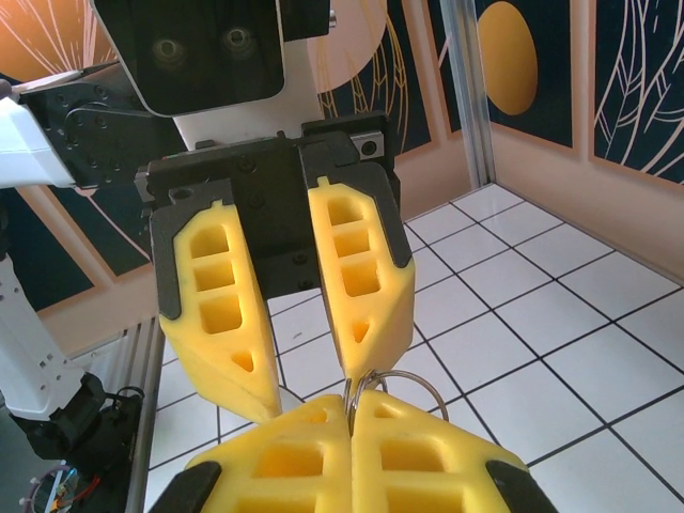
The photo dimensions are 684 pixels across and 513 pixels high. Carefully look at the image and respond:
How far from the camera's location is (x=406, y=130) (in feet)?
2.66

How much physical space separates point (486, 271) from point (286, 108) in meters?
0.55

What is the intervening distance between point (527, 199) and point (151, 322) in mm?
758

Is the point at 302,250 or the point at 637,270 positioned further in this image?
the point at 637,270

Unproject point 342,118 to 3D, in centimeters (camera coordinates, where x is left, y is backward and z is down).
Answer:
(0.0, -16.3, -5.5)

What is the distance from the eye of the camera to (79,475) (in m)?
0.54

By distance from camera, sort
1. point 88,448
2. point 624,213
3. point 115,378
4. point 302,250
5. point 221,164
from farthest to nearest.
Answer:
point 115,378 > point 624,213 > point 88,448 > point 302,250 > point 221,164

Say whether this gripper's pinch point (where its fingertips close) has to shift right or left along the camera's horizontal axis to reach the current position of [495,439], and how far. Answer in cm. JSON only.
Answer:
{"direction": "right", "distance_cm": 15.6}

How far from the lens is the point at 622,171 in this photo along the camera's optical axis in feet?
1.83

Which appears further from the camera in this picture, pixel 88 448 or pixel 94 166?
pixel 88 448

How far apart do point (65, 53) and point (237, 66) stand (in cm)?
65.6

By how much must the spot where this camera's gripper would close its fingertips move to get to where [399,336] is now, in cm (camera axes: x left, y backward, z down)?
(-1.4, -2.8, -1.3)

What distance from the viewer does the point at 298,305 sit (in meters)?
0.72

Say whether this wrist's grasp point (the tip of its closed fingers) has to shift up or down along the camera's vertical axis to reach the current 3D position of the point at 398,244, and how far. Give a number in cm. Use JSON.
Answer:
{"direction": "up", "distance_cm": 3.9}

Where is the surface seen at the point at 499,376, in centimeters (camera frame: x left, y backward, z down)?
(-18.4, -48.9, 13.5)

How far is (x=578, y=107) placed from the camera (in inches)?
22.94

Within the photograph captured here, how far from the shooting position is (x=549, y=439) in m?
0.41

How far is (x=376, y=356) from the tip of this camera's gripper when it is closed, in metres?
0.02

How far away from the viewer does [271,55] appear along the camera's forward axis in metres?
0.12

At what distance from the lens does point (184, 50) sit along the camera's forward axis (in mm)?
118

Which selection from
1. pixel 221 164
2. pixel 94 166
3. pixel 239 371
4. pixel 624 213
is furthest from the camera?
pixel 624 213

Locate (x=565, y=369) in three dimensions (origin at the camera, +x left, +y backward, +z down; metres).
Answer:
(-0.251, -0.470, 0.121)

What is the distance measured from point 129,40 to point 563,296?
22.53 inches

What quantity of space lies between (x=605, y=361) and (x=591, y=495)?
0.15 metres

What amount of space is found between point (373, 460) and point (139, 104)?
0.21 m

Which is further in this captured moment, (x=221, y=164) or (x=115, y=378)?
(x=115, y=378)

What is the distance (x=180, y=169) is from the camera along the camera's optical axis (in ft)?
0.47
